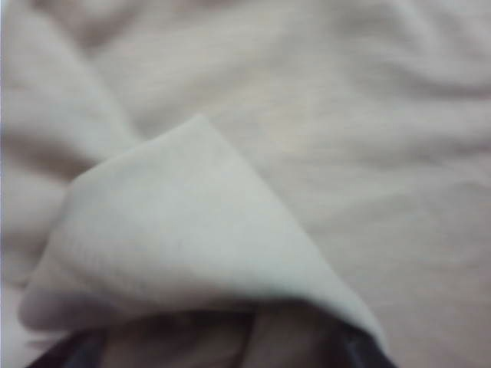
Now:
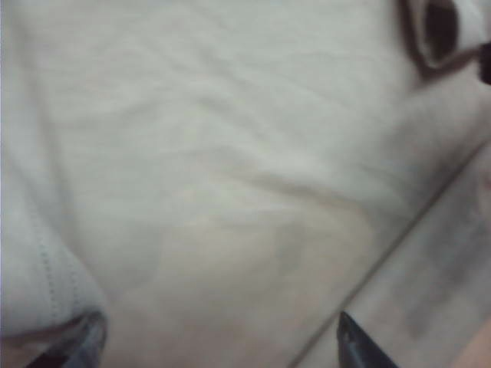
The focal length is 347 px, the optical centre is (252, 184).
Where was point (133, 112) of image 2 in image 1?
[470, 269]
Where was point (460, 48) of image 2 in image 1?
out of view
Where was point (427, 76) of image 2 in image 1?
out of view
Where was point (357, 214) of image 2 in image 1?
out of view
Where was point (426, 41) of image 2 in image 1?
out of view
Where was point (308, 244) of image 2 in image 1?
out of view
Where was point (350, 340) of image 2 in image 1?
on the gripper
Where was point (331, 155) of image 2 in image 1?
out of view
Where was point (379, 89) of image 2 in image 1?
out of view
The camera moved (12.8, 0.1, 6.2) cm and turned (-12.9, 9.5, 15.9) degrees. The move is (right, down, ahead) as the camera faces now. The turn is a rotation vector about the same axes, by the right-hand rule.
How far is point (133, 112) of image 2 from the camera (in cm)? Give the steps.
Match in image 1: (470, 269)
Lens distortion: small
With the camera's turn undone = (470, 269) rotated by (12.9, -9.5, -15.9) degrees = (398, 137)
Parallax in x = 398 - 133 = 265 px
Pixels from centre = 398 - 252 = 146 px
Depth = (focal length * move right - pixels from centre * move ahead) / parallax = (347 * 12.8 - 146 * 6.2) / 265 = (4441.6 - 905.2) / 265 = 3536.4 / 265 = 13.3 cm
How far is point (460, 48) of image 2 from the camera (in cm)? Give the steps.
Match in image 1: out of view, so can't triangulate
Depth by eye: about 18.6 cm
